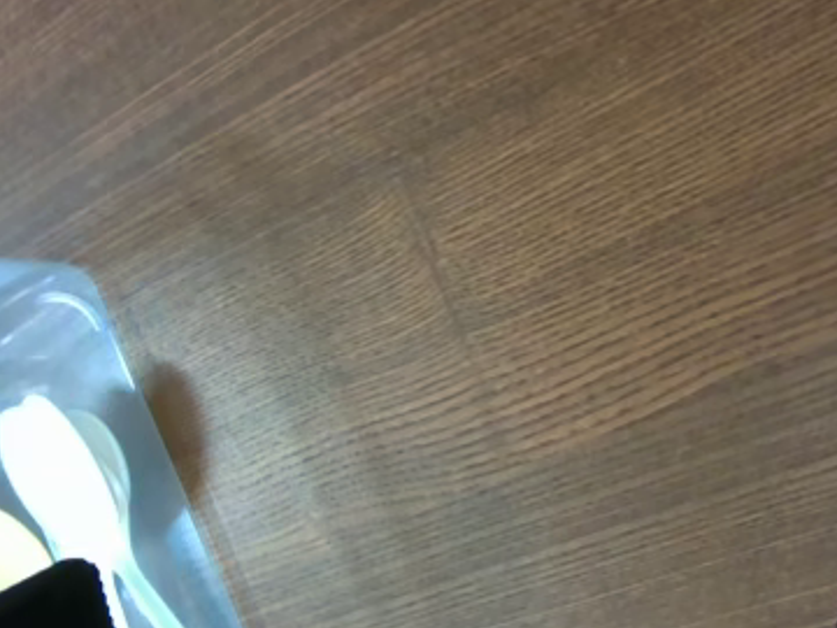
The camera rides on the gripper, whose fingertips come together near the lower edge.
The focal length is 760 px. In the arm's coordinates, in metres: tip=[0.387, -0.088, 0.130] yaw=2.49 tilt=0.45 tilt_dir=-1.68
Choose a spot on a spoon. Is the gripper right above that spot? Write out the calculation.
Spoon: at (52, 468)
Spot straight below the gripper: (585, 418)
Gap right in the picture: about -0.179 m
Gap up in the picture: about -0.023 m
Picture right, in the arm's axes = (cos(yaw), sin(yaw)) = (cos(2.49), sin(2.49)) = (-0.795, 0.606)
Picture up, in the arm's axes = (-sin(yaw), cos(yaw)) = (-0.606, -0.795)
Move = gap right * picture right + gap up * picture up = -0.179 * (-0.795, 0.606) + (-0.023) * (-0.606, -0.795) = (0.156, -0.090) m
Target = tip + move = (0.387, -0.088) + (0.156, -0.090) = (0.543, -0.178) m
Distance to move = sqrt(0.156^2 + (-0.090)^2) = 0.180 m
Lined up (within 0.02 m)? 0.180 >= 0.02, so no
